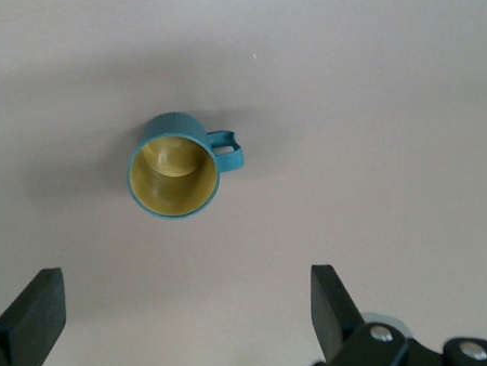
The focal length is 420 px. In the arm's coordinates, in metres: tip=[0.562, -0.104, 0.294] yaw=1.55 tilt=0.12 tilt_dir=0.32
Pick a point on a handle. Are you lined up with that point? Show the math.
Handle: pixel (231, 161)
Spot straight below the gripper: (191, 112)
Error right in the image ≈ 0.038 m
Error up in the image ≈ -0.039 m
Image right, in the arm's axes = (cos(yaw), sin(yaw)) = (cos(1.55), sin(1.55)) = (0.021, 1.000)
Image up, in the arm's axes = (-sin(yaw), cos(yaw)) = (-1.000, 0.021)
Move = error right * image right + error up * image up = 0.038 * (0.021, 1.000) + (-0.039) * (-1.000, 0.021) = (0.040, 0.037) m
New position = tip + move = (0.562, -0.104) + (0.040, 0.037) = (0.602, -0.067) m
Distance to move = sqrt(0.040^2 + 0.037^2) = 0.054 m
Lined up (within 0.02 m)? 0.054 >= 0.02, so no
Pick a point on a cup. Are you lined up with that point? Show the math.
Cup: pixel (178, 162)
Spot straight below the gripper: (191, 112)
Error right in the image ≈ -0.016 m
Error up in the image ≈ -0.055 m
Image right, in the arm's axes = (cos(yaw), sin(yaw)) = (cos(1.55), sin(1.55)) = (0.021, 1.000)
Image up, in the arm's axes = (-sin(yaw), cos(yaw)) = (-1.000, 0.021)
Move = error right * image right + error up * image up = -0.016 * (0.021, 1.000) + (-0.055) * (-1.000, 0.021) = (0.055, -0.017) m
New position = tip + move = (0.562, -0.104) + (0.055, -0.017) = (0.617, -0.121) m
Distance to move = sqrt(0.055^2 + (-0.017)^2) = 0.058 m
Lined up (within 0.02 m)? 0.058 >= 0.02, so no
